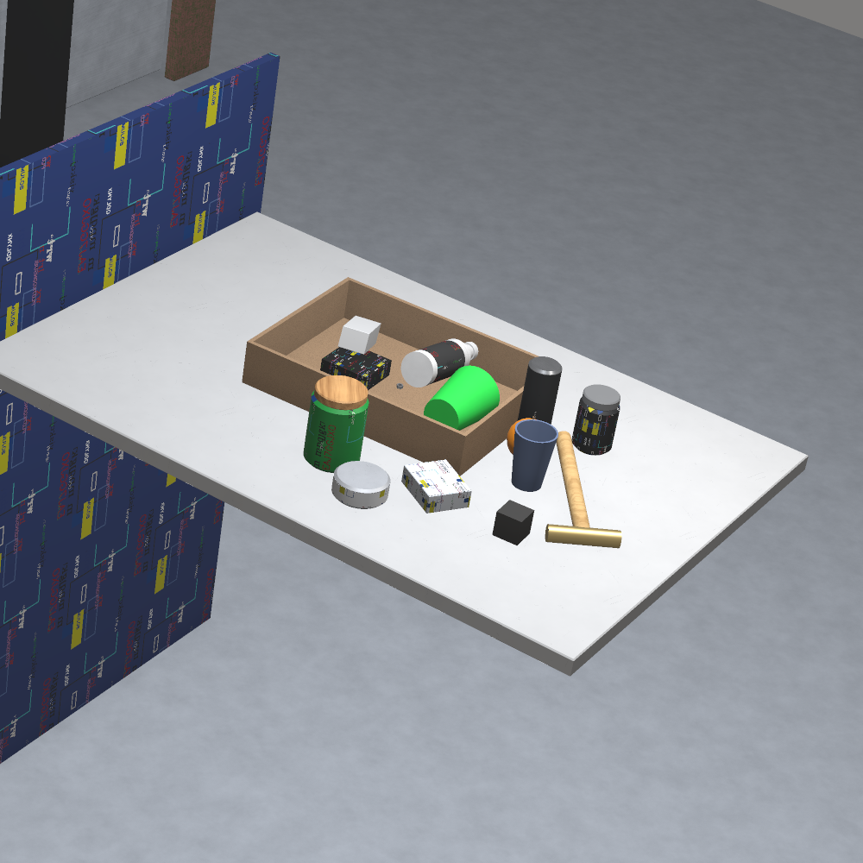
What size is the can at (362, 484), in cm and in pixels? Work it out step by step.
Real size ~ 8.3 cm
Edges: (333, 480), (388, 489)
Size in pixels = sqrt((388 - 333)**2 + (489 - 480)**2) = 56 px
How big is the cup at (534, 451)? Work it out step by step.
Real size ~ 10.8 cm
Edges: (532, 491), (537, 420)
Size in pixels = sqrt((537 - 532)**2 + (491 - 420)**2) = 71 px
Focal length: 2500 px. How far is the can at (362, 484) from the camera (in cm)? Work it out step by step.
Depth = focal length * real size / size in pixels = 2500 * 8.3 / 56 = 370.5 cm
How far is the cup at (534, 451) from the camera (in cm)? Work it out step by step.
Depth = focal length * real size / size in pixels = 2500 * 10.8 / 71 = 380.3 cm
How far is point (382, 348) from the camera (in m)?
4.11
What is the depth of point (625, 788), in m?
4.68
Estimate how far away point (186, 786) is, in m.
4.50
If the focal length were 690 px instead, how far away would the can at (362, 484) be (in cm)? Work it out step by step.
Depth = focal length * real size / size in pixels = 690 * 8.3 / 56 = 102.3 cm
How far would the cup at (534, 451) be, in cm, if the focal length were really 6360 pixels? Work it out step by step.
Depth = focal length * real size / size in pixels = 6360 * 10.8 / 71 = 967.4 cm
